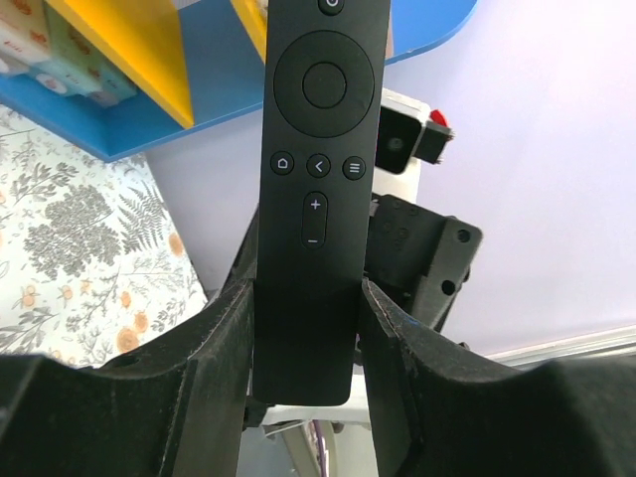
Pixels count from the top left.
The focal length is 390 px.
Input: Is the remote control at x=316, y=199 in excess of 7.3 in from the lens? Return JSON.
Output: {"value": false}
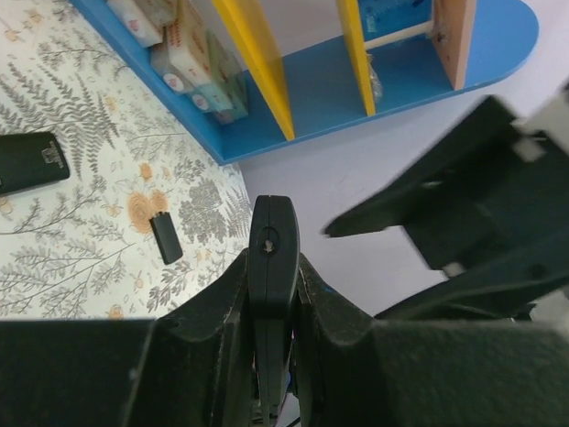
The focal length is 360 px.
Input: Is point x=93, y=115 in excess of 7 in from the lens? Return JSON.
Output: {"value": true}
